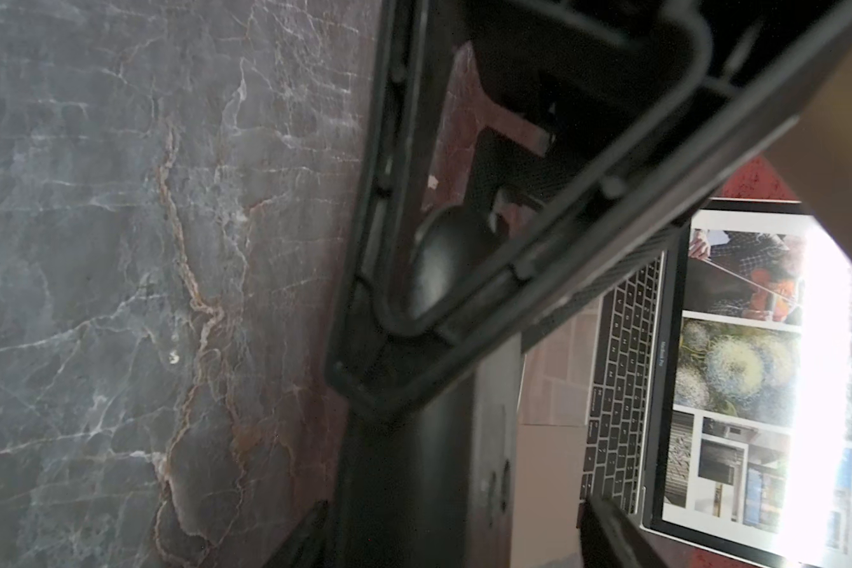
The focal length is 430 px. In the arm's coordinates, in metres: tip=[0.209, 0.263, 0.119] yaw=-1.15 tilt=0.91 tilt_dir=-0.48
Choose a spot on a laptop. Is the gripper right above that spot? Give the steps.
Laptop: pixel (779, 402)
Going straight down, the gripper lands at: (270, 425)
Offset right in the image ≈ 0.403 m
Offset up in the image ≈ -0.035 m, ignoring height (the point only appears above the landing spot because of the viewpoint)
Image right, in the arm's axes = (cos(yaw), sin(yaw)) = (cos(-1.15), sin(-1.15)) = (0.408, -0.913)
Image up, in the arm's axes = (-sin(yaw), cos(yaw)) = (0.913, 0.408)
Move = offset right × image right + offset up × image up = 0.403 × (0.408, -0.913) + (-0.035) × (0.913, 0.408) = (0.132, -0.382) m
Goal = tip + move = (0.209, 0.263) + (0.132, -0.382) = (0.341, -0.119) m
Distance to move = √(0.132² + (-0.382)²) = 0.404 m
Lined up (within 0.02 m)? 0.404 ≥ 0.02, so no
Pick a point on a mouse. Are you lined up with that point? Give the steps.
Mouse: pixel (409, 501)
Going straight down, the gripper lands at: (270, 425)
Offset right in the image ≈ -0.026 m, ignoring height (the point only appears right of the landing spot because of the viewpoint)
Offset up in the image ≈ 0.016 m, ignoring height (the point only appears below the landing spot because of the viewpoint)
Image right, in the arm's axes = (cos(yaw), sin(yaw)) = (cos(-1.15), sin(-1.15)) = (0.408, -0.913)
Image up, in the arm's axes = (-sin(yaw), cos(yaw)) = (0.913, 0.408)
Move = offset right × image right + offset up × image up = -0.026 × (0.408, -0.913) + 0.016 × (0.913, 0.408) = (0.004, 0.030) m
Goal = tip + move = (0.209, 0.263) + (0.004, 0.030) = (0.213, 0.293) m
Distance to move = √(0.004² + 0.030²) = 0.030 m
Lined up (within 0.02 m)? 0.030 ≥ 0.02, so no
